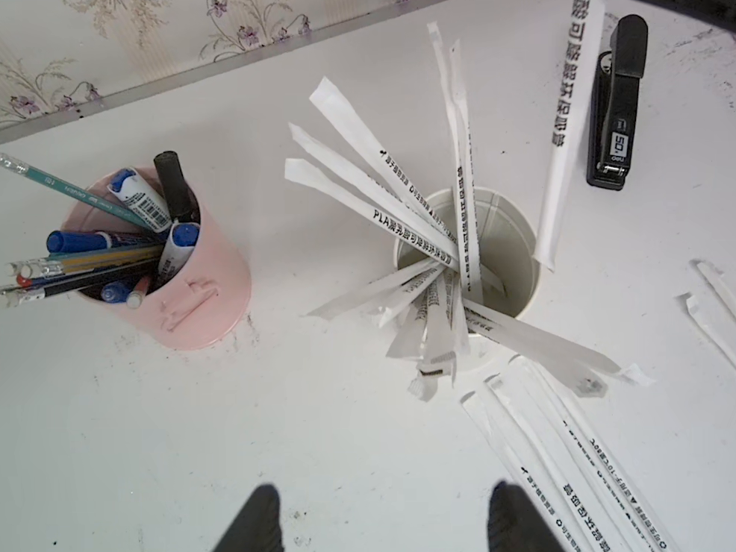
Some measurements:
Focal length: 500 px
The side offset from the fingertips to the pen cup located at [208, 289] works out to 5.0 inches left.
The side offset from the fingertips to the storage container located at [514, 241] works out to 3.2 inches right.
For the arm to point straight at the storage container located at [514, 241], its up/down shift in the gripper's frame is 3.0 inches down.
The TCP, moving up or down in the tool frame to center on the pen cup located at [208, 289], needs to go 4.1 inches down.
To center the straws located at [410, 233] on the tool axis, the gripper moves 0.4 inches right and 2.2 inches down.
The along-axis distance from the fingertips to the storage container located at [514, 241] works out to 9.5 inches.
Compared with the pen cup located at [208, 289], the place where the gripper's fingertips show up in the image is lower.
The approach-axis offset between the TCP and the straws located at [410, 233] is 8.4 inches.
